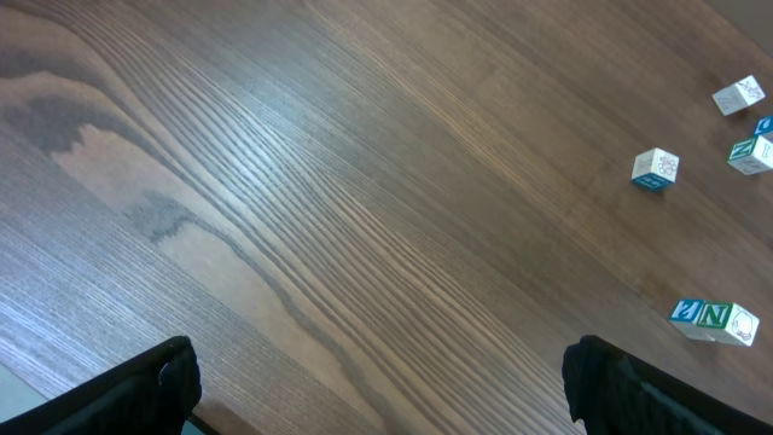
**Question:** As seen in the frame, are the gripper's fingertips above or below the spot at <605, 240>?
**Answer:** Below.

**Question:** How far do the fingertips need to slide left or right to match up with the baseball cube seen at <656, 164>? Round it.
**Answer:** 11 in right.

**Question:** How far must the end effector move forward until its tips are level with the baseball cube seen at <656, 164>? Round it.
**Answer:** ~13 in.

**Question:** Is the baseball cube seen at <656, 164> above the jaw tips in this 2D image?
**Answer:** Yes.

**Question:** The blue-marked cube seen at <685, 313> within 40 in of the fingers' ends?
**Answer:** Yes.

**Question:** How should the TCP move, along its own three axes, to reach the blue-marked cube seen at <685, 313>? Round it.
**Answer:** 12 in right, 8 in down, 10 in forward.

